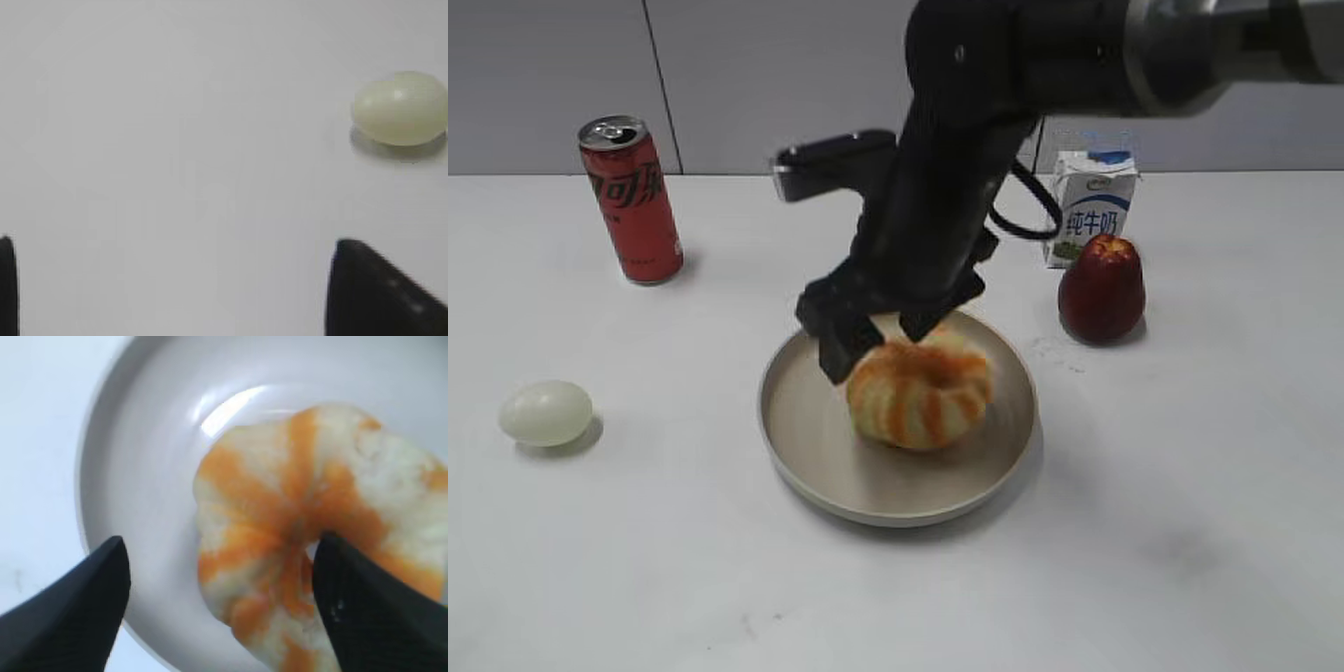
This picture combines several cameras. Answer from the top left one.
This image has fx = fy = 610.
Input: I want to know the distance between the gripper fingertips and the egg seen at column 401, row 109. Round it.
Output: approximately 0.27 m
